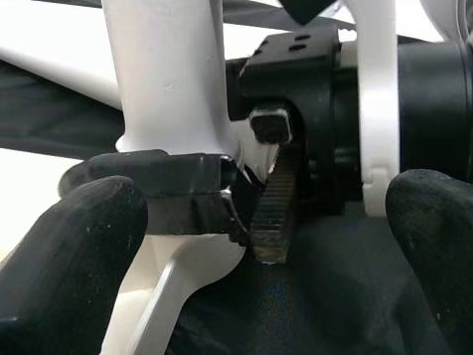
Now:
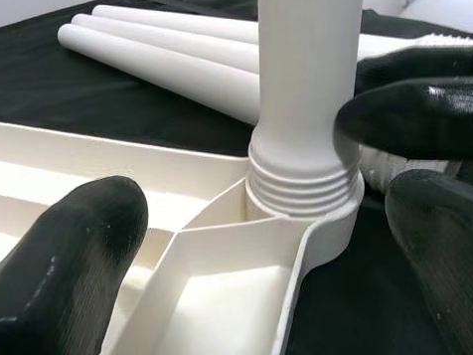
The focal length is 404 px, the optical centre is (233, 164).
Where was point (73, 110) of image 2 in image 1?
out of view
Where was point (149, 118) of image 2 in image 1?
[42, 117]
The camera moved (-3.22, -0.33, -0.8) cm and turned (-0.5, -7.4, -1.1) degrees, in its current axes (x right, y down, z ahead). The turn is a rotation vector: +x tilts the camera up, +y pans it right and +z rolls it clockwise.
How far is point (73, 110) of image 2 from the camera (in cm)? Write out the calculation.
Same point in image 1: out of view, so can't triangulate
Depth ≈ 31.8 cm
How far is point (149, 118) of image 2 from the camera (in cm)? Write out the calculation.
Same point in image 1: (42, 117)
Lens distortion: small
Without the rotation = (42, 117) rotated by (0.5, 7.4, 1.1) degrees = (103, 113)
Disparity in x = 103 - 149 = -46 px
Pixels from centre = 103 - 233 = -130 px
Depth = (focal length · move right - pixels from centre · move ahead) / disparity = (404 · (-3.22) - (-130) · (-0.8)) / (-46) = (-1300.88 - 104) / (-46) = -1404.88 / (-46) = 30.5 cm
